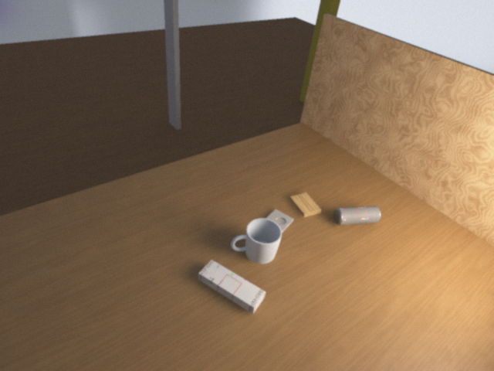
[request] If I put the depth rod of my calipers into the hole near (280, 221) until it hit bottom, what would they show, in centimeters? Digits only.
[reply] 0.5
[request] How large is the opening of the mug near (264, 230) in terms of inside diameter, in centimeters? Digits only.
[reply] 8.5
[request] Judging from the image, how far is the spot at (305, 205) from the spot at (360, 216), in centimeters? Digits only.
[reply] 16.6
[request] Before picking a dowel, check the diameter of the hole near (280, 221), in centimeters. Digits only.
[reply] 3.2
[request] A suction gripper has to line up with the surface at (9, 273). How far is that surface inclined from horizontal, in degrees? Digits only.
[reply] 0
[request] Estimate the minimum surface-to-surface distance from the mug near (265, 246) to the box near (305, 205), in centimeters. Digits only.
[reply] 15.8
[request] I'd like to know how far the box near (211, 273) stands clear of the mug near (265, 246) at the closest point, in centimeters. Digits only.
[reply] 5.7
